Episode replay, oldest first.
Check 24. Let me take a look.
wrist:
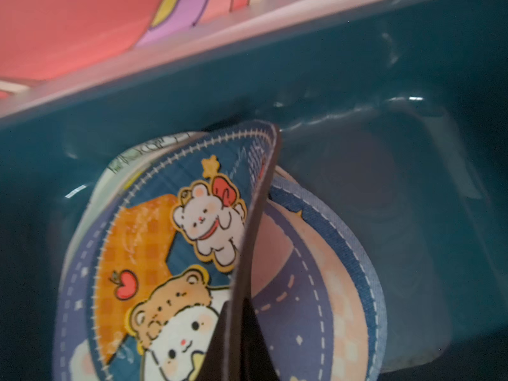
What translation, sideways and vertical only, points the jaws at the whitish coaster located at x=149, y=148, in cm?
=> 6.7 to the left / 4.4 up
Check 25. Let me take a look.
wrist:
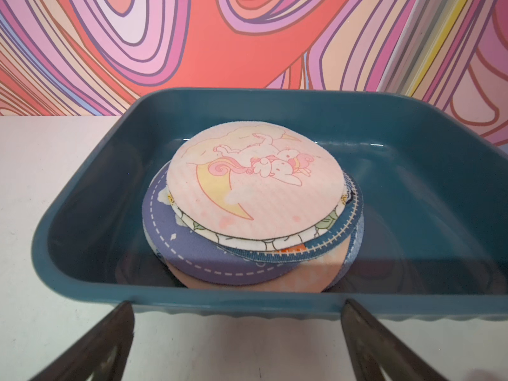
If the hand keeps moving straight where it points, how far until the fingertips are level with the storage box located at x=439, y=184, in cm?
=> 15.1
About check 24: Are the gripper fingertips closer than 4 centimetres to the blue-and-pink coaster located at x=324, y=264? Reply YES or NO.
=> NO.
